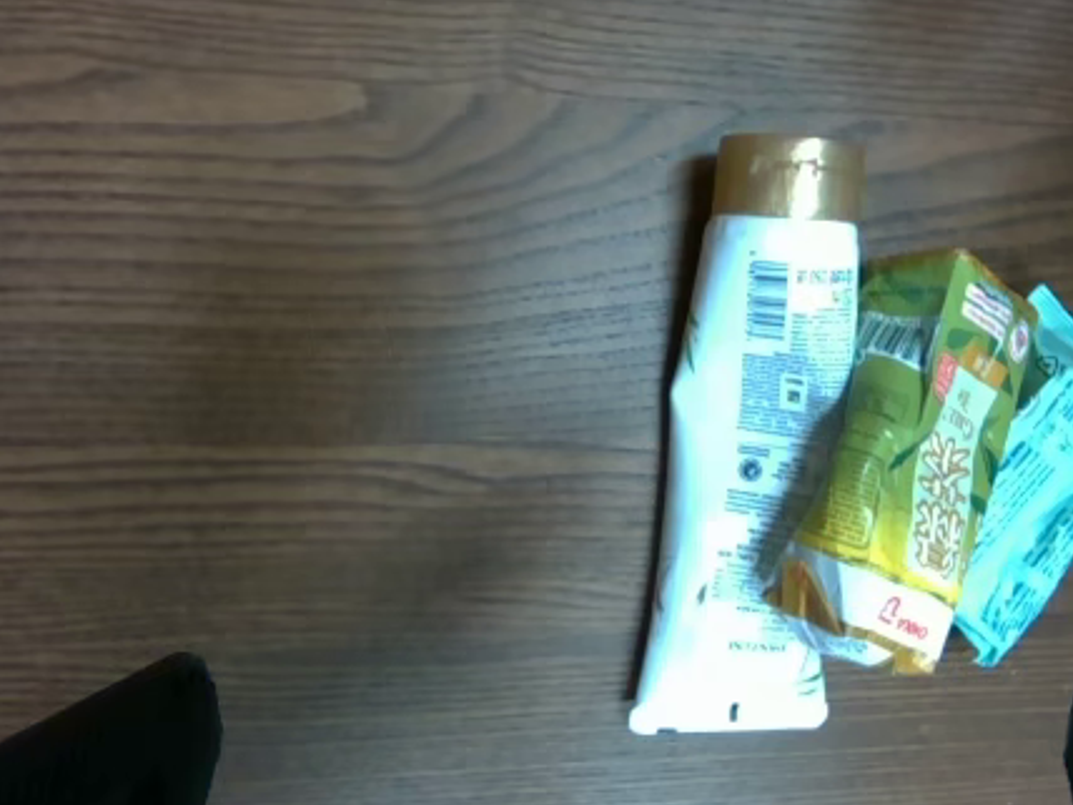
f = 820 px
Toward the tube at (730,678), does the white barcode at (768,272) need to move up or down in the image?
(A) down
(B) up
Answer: (A) down
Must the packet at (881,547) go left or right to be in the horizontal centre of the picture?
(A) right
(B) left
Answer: (B) left
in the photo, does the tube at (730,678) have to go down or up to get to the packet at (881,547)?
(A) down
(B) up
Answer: (B) up
